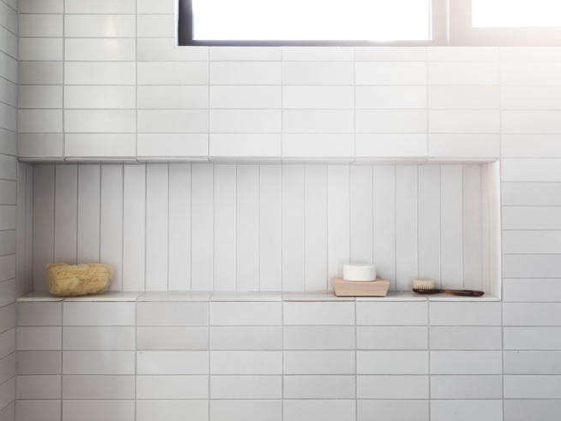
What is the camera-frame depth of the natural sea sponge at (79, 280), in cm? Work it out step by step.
Edge pixels: (45, 277), (113, 277)
Real size across the line of sight ~ 30.6 cm
Apparent size = 113 - 45 = 68 px
Focal length ~ 490 px
Depth = focal length * real size / apparent size = 490 * 30.6 / 68 = 220.5 cm
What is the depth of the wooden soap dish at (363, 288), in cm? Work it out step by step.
Edge pixels: (331, 287), (389, 287)
Real size across the line of sight ~ 26.4 cm
Apparent size = 389 - 331 = 58 px
Depth = focal length * real size / apparent size = 490 * 26.4 / 58 = 223.0 cm
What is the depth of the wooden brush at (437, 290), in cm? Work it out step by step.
Edge pixels: (412, 287), (483, 291)
Real size across the line of sight ~ 33.6 cm
Apparent size = sqrt((483 - 412)**2 + (291 - 287)**2) = 71 px
Depth = focal length * real size / apparent size = 490 * 33.6 / 71 = 231.9 cm
